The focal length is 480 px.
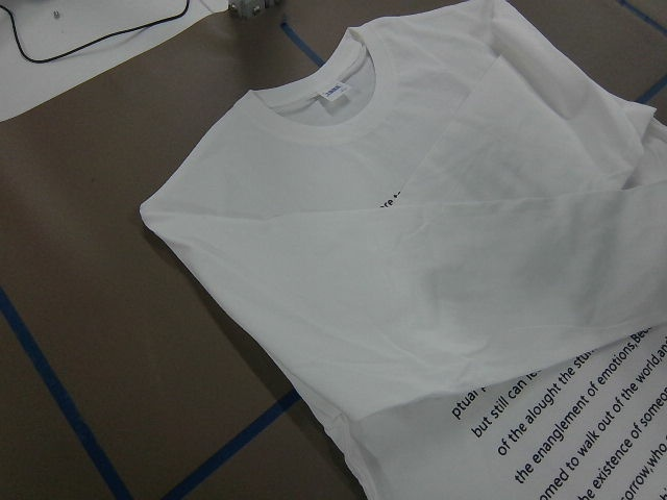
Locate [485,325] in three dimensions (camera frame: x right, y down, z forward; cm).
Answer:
(13.5, 6.5, 43.2)

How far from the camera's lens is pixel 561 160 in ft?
1.702

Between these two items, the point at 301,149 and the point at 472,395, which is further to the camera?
the point at 301,149

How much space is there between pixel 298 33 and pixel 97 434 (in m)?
0.468

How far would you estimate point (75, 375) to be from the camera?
1.289 ft

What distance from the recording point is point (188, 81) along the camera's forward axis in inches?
20.88

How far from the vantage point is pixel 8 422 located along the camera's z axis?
1.229 ft

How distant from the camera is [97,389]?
1.277 ft

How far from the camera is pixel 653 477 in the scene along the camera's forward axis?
15.30 inches

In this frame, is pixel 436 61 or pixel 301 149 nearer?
pixel 301 149

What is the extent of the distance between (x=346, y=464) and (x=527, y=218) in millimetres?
291

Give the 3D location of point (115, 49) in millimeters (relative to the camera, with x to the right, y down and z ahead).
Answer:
(-309, -287, 682)

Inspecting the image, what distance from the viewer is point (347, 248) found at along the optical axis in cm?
45.9

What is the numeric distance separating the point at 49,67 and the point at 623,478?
2.646 ft

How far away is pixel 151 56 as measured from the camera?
541 millimetres

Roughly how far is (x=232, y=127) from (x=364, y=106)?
0.474ft

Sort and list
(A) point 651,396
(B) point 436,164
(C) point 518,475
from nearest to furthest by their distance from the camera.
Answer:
(C) point 518,475 → (A) point 651,396 → (B) point 436,164

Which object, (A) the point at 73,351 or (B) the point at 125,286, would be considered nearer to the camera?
(A) the point at 73,351

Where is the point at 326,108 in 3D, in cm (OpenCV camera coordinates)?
(-0.8, -15.7, 52.8)

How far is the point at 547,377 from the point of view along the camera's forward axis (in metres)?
0.418

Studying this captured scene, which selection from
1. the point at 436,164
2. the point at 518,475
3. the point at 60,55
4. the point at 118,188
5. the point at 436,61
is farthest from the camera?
the point at 60,55

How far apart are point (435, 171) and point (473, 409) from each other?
238 millimetres

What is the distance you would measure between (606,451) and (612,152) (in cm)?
30.8
